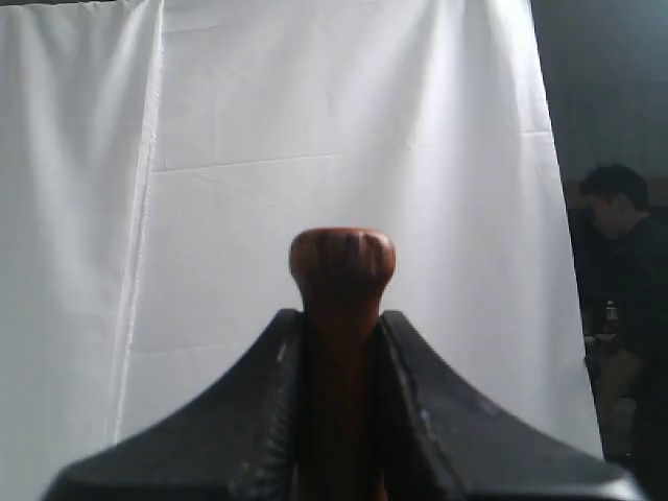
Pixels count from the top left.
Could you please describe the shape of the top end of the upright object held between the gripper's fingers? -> It is a rounded knob with a flattish top, wider than the neck just below it.
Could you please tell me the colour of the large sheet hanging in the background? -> White or pale grey
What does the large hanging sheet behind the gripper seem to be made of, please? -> It seems to be made of fabric.
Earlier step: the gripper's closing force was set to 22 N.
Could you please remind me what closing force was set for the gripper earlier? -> 22 N
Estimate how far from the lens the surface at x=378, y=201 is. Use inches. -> 28.2
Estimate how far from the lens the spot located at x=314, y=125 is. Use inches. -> 29.1
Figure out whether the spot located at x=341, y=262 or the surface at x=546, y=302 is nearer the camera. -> spot located at x=341, y=262
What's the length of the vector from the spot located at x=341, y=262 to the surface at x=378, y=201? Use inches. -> 24.2
